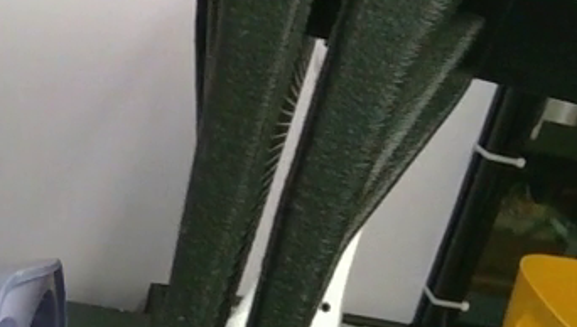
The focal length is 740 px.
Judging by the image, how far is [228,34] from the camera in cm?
7.6

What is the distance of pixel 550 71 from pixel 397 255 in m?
0.679

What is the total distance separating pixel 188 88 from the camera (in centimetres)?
68.4

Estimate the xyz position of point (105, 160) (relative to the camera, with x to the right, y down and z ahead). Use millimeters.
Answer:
(-178, -2, 693)

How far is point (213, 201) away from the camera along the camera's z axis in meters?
0.081

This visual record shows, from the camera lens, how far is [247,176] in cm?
8.0

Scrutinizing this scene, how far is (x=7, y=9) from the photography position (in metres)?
0.625

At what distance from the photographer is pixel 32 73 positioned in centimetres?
64.9

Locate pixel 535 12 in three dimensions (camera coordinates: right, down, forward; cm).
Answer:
(3.8, -2.4, 12.5)

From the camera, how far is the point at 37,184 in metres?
0.688

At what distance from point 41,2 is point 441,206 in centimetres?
44.3

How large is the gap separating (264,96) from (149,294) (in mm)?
703

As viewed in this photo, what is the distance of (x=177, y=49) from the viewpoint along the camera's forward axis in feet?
2.192

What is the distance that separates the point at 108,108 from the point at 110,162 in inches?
2.14

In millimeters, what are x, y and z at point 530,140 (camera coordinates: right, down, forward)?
(222, -23, 747)

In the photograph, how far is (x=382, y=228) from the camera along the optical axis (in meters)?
0.784
